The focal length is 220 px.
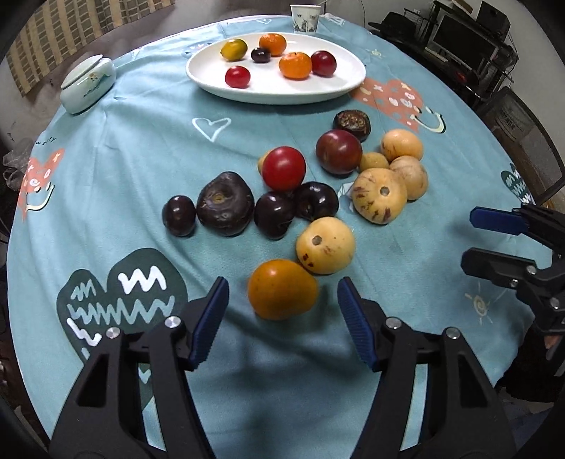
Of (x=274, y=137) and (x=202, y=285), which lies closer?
(x=202, y=285)

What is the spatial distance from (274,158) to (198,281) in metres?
0.10

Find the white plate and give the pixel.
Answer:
(339, 87)

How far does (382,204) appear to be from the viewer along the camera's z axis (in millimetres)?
148

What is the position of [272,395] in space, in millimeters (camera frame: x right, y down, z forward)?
(-7, 114, 110)

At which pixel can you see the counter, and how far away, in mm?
(106, 170), 179 mm

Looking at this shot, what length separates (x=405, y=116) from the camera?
0.24 meters

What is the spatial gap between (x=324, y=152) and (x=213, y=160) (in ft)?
0.33

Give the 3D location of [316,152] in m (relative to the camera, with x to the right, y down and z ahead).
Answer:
(0.030, -0.063, 0.183)

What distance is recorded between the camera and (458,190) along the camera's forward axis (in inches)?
7.61

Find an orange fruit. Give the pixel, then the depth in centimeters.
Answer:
[281,290], 11.5 centimeters

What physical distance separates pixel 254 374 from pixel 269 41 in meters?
0.41

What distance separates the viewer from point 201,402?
4.08 inches

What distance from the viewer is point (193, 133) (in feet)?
0.65

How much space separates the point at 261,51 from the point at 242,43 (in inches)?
1.35

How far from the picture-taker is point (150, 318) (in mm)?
125

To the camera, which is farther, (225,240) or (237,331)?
(225,240)

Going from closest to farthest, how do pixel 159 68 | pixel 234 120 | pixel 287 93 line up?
pixel 287 93 < pixel 234 120 < pixel 159 68

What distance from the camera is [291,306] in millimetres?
117

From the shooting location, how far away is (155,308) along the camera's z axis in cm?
12.9
